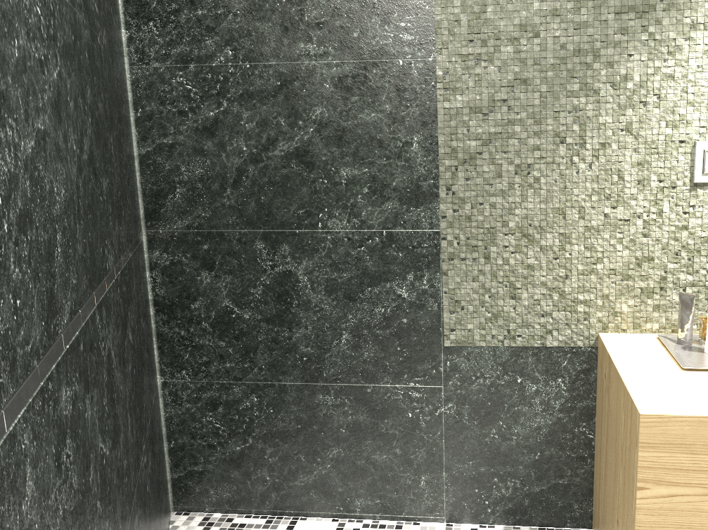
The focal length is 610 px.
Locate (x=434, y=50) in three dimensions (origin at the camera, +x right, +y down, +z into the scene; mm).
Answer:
(256, -681, 1922)

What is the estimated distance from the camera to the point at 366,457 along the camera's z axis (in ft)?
7.35

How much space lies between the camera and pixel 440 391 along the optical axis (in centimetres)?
213

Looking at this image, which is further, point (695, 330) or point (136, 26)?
point (136, 26)

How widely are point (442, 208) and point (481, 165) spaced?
19cm

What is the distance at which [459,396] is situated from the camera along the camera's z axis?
2.11 m

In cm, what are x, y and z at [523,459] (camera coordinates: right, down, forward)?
(59, 69, 210)

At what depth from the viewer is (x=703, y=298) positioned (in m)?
1.85

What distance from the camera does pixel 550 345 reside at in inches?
78.8

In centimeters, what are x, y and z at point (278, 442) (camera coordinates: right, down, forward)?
(-27, 65, 231)

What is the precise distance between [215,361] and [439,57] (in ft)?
4.32

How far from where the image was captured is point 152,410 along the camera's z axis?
83.9 inches

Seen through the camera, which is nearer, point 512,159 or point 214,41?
point 512,159

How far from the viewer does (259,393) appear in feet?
7.51

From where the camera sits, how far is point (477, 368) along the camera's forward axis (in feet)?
6.82

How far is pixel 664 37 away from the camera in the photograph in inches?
68.8

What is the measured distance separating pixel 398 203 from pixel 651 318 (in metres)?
0.92

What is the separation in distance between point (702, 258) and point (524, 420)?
0.81m

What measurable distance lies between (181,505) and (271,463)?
405 millimetres

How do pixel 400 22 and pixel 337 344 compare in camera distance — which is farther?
pixel 337 344

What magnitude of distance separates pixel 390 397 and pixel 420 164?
0.82 meters
